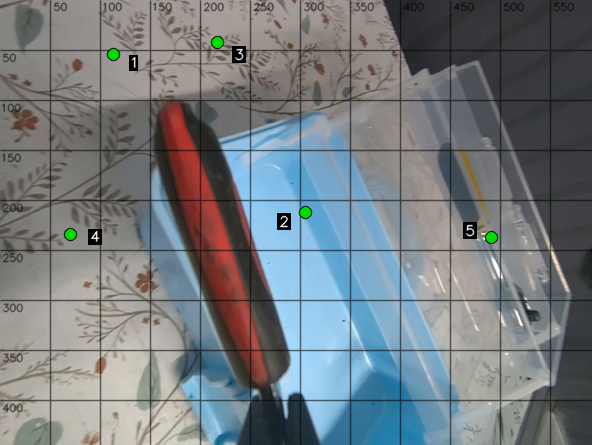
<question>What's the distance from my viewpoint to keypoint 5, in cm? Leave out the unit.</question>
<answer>24.2</answer>
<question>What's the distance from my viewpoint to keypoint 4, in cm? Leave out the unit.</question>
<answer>17.8</answer>
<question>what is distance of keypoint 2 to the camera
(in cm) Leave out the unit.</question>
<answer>29.4</answer>
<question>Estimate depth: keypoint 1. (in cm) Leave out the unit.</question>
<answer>22.0</answer>
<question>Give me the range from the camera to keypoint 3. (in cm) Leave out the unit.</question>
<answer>28.3</answer>
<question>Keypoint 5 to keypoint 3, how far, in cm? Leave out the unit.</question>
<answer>27.3</answer>
